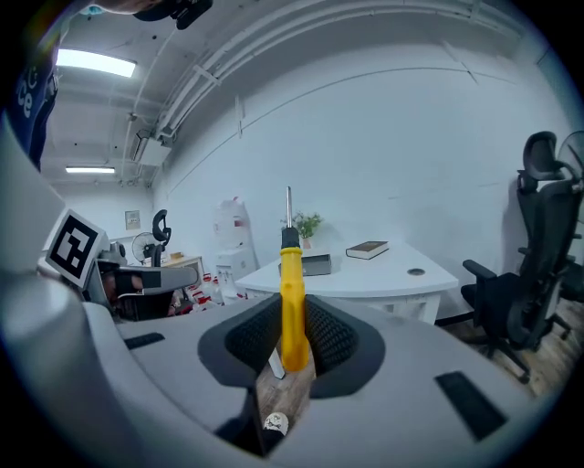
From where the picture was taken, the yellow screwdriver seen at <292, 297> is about 0.10m away.
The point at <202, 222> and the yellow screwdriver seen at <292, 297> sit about 2.22m from each other.
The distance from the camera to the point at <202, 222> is 1.85m.
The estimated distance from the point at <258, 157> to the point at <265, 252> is 0.96m.
